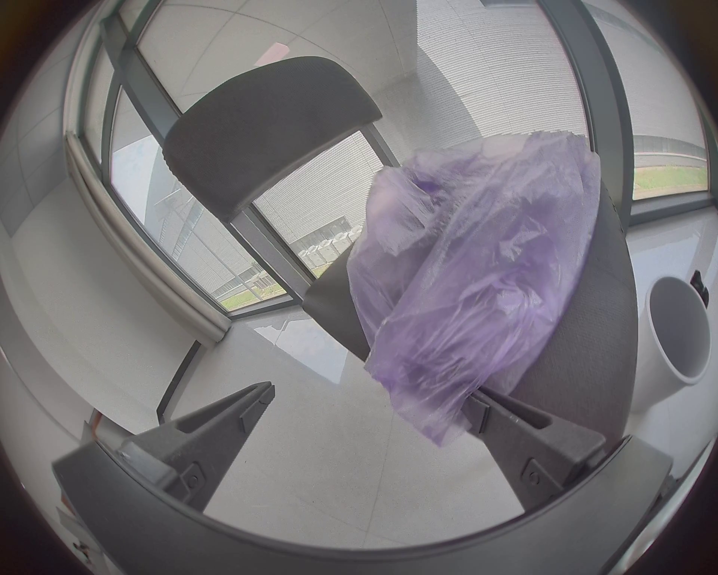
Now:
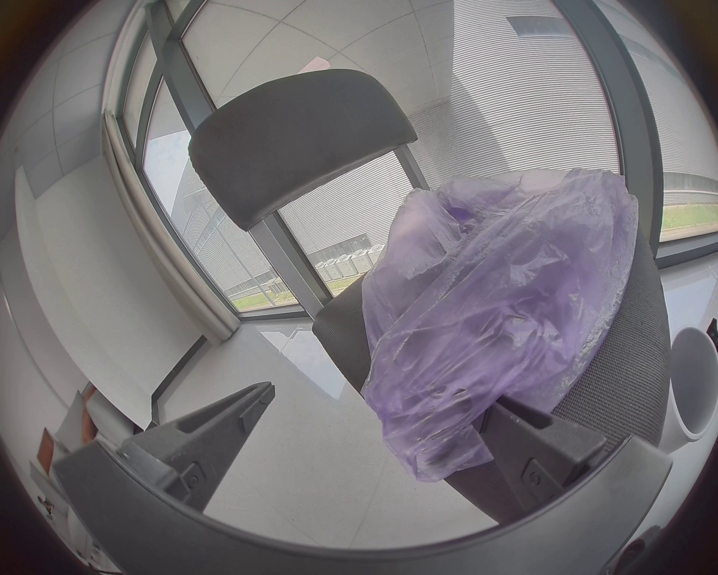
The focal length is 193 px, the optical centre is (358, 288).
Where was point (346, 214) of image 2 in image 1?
[321, 198]
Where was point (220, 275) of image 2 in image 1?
[203, 278]
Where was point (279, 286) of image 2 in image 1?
[264, 281]
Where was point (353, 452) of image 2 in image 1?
[359, 428]
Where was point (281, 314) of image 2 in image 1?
[270, 306]
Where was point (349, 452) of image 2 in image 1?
[356, 428]
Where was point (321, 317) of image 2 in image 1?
[309, 297]
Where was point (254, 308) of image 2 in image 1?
[242, 306]
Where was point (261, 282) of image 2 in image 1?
[246, 279]
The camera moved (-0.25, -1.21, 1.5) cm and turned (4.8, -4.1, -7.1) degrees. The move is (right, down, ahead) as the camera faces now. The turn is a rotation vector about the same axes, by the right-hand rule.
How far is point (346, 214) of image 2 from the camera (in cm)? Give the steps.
Match in image 1: (321, 198)
Lens distortion: small
With the camera's turn undone = (321, 198) rotated by (-4.8, 4.1, 7.1) degrees = (346, 215)
Parallax in y = 215 - 214 = 1 px, too small to triangulate
Estimated depth ≈ 76.1 cm
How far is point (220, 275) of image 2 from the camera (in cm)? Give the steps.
Match in image 1: (203, 278)
Lens distortion: too large to triangulate
Estimated depth ≈ 162.1 cm
